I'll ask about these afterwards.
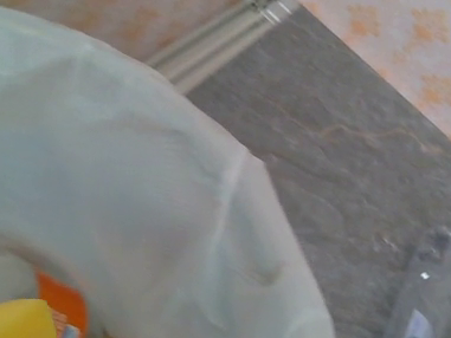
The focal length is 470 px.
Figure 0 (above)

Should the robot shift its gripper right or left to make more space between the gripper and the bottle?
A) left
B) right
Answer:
A)
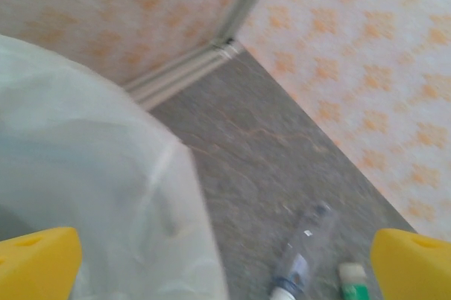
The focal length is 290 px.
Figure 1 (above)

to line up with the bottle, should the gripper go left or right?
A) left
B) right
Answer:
B)
